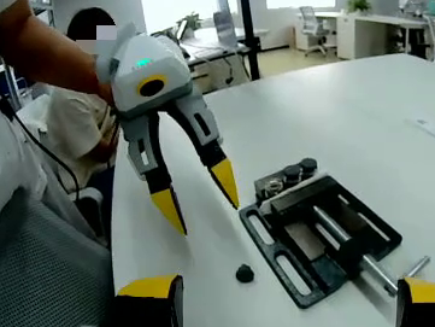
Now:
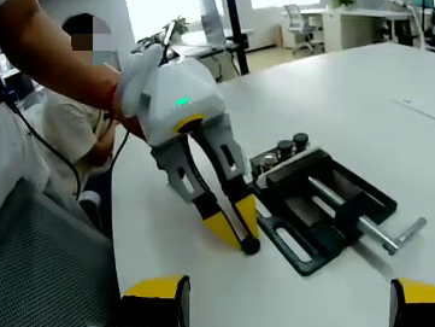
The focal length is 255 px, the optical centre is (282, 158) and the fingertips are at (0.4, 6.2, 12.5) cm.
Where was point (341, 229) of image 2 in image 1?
[343, 267]
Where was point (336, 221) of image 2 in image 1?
[339, 256]
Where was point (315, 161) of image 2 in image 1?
[321, 189]
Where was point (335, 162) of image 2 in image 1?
[342, 188]
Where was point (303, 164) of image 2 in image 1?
[309, 192]
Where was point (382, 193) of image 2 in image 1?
[387, 225]
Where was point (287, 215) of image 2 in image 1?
[289, 244]
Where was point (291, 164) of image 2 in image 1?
[296, 191]
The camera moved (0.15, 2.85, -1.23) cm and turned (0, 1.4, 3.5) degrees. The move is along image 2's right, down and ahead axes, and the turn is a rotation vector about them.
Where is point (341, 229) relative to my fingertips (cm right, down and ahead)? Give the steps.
Match in image 1: (343, 267)
Lens distortion: too large to triangulate
Depth ≈ 23.4 cm
Right of the camera ≈ 5.7 cm
Down from the camera ≈ 6.9 cm
From the fingertips = (right, down, depth) - fingertips = (5.7, 6.9, 23.4) - (0.4, 6.2, 12.5) = (5.3, 0.7, 10.9) cm
If I closed now, would that point be between the fingertips? no
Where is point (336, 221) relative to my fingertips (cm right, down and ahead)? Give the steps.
Match in image 1: (339, 256)
Lens distortion: too large to triangulate
Depth ≈ 24.1 cm
Right of the camera ≈ 5.3 cm
Down from the camera ≈ 6.2 cm
From the fingertips = (right, down, depth) - fingertips = (5.3, 6.2, 24.1) - (0.4, 6.2, 12.5) = (4.9, 0.0, 11.6) cm
If I closed now, would that point be between the fingertips? no
